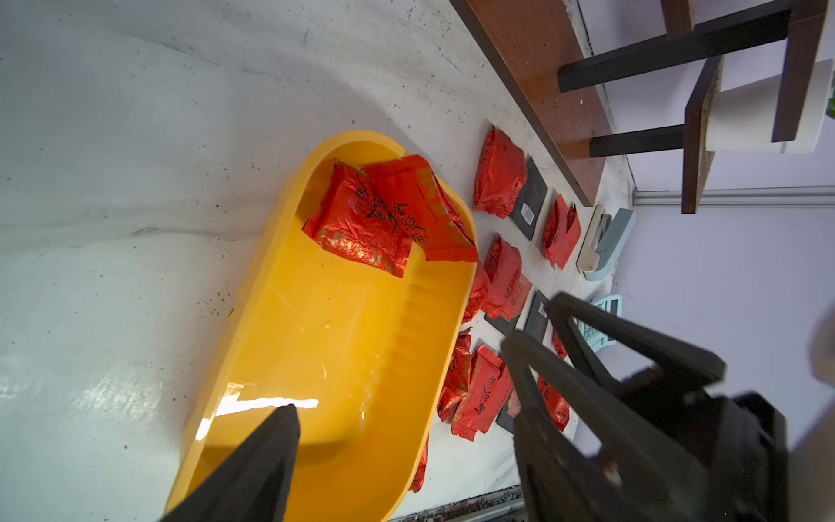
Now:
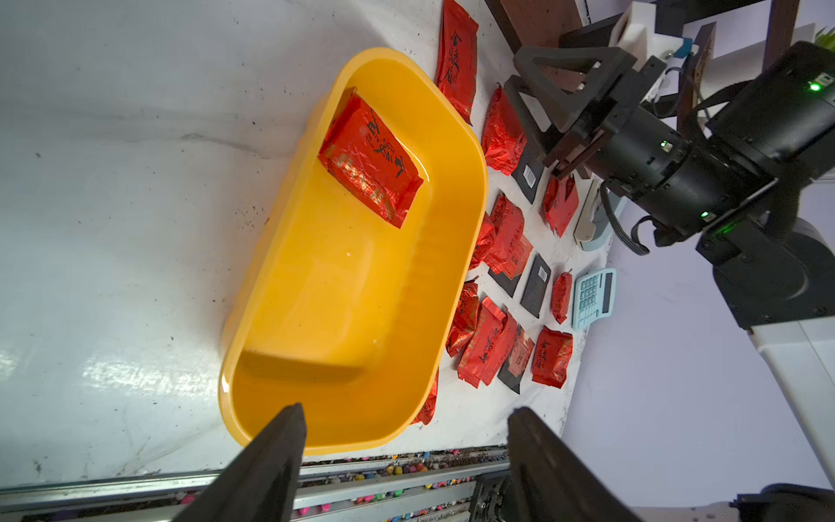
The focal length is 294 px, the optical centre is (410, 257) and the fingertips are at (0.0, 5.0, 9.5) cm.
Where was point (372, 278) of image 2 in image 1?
[355, 346]
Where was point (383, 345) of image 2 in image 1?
[368, 414]
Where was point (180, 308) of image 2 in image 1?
[135, 414]
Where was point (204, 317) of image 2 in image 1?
[163, 419]
